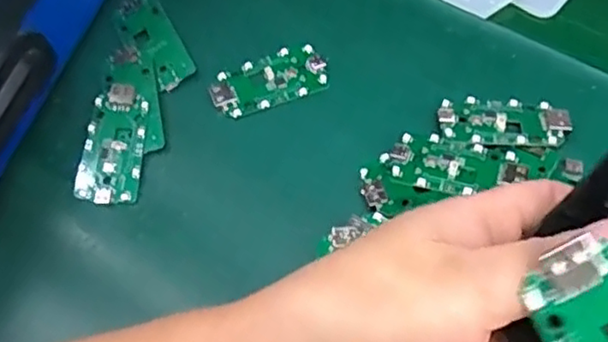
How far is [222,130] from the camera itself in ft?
1.128

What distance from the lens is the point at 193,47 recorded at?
36.2 cm

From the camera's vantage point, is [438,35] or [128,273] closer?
[128,273]

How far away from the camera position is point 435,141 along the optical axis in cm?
32.8

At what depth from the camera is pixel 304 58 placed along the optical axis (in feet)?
1.181

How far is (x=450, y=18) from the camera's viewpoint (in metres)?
0.373

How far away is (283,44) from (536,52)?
140 mm

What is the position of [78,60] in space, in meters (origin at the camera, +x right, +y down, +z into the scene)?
(-0.125, -0.061, 0.355)

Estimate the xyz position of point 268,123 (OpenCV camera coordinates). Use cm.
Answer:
(-1.9, -2.5, 34.5)

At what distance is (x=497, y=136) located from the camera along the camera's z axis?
32.6cm

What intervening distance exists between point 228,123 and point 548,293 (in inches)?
8.36

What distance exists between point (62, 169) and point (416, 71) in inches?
7.72

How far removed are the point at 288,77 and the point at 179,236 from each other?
0.104 meters

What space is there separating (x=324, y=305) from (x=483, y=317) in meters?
0.042

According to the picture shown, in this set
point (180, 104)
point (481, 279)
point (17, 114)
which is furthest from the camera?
point (180, 104)

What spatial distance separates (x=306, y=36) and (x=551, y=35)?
0.139m

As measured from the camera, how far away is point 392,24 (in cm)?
37.1

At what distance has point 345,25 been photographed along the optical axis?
37.0 cm

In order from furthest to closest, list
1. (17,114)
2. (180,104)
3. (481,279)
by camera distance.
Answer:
(180,104)
(17,114)
(481,279)

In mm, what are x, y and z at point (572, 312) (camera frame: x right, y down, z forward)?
(69, 36, 169)

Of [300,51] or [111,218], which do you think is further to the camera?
[300,51]

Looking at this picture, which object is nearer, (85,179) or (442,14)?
(85,179)

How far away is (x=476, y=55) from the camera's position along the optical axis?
361 millimetres
